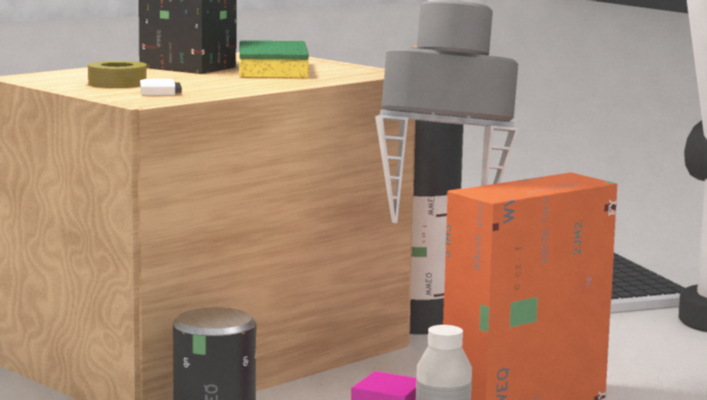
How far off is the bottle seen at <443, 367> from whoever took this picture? The depth of the bottle seen at <443, 367> is 139cm.
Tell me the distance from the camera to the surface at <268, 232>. The surface at <268, 232> lies at roughly 154cm from the camera.
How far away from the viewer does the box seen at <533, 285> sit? The distance from the camera to the box seen at <533, 285> comes out to 148cm.
